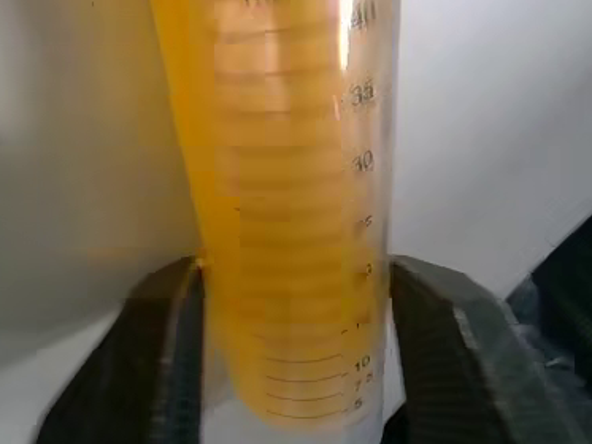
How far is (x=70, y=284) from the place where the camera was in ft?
0.29

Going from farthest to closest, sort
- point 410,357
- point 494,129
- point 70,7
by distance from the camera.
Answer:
point 494,129, point 410,357, point 70,7

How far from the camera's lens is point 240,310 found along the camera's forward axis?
100 millimetres

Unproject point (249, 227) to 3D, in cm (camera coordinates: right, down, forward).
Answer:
(-0.7, 0.1, 9.0)

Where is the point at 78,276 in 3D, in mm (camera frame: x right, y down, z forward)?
(-32, 8, 88)

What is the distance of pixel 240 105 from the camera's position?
0.08 metres

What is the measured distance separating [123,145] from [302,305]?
0.118 ft

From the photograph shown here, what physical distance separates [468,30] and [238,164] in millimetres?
61

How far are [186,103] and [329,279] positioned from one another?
0.03 m

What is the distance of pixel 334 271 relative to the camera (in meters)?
0.09

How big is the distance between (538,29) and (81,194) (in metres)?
0.10

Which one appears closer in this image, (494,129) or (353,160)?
(353,160)

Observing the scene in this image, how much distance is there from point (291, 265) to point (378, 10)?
1.45 inches

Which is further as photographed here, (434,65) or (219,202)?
(434,65)

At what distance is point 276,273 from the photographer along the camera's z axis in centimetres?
9.3

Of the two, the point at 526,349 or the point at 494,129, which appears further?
the point at 494,129

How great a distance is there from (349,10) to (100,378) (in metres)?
0.06

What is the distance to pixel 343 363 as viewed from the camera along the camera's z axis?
0.344ft

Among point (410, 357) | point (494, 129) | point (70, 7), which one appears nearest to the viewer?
point (70, 7)

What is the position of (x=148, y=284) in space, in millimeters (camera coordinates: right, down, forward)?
(-22, 9, 91)

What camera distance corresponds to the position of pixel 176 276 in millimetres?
92

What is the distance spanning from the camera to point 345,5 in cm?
7.4

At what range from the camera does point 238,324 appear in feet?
0.34
